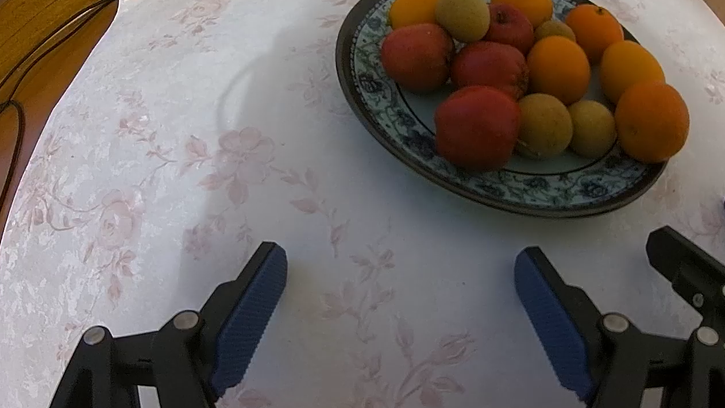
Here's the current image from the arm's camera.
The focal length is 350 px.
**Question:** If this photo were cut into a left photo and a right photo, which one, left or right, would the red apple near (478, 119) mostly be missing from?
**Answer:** Left

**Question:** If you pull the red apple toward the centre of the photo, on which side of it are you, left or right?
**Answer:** Left

